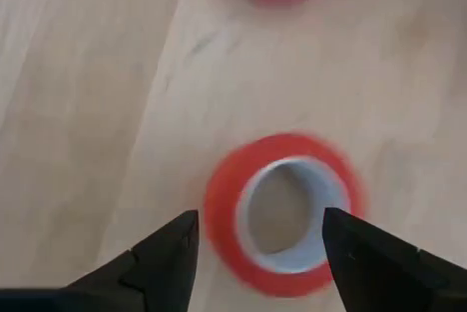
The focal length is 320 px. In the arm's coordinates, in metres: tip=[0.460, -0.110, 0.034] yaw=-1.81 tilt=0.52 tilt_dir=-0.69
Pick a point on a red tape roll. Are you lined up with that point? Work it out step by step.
Red tape roll: pixel (282, 214)
Spot straight below the gripper: (252, 219)
Gap right in the picture ≈ 0.023 m
Gap up in the picture ≈ 0.000 m
Picture right, in the arm's axes = (cos(yaw), sin(yaw)) = (cos(-1.81), sin(-1.81)) = (-0.237, -0.972)
Picture up, in the arm's axes = (-sin(yaw), cos(yaw)) = (0.972, -0.237)
Move = gap right · picture right + gap up · picture up = 0.023 · (-0.237, -0.972) + 0.000 · (0.972, -0.237) = (-0.005, -0.022) m
Target = tip + move = (0.460, -0.110) + (-0.005, -0.022) = (0.455, -0.132) m
Length of the move = √((-0.005)² + (-0.022)²) = 0.023 m
Lined up (within 0.02 m)? 0.023 ≥ 0.02, so no
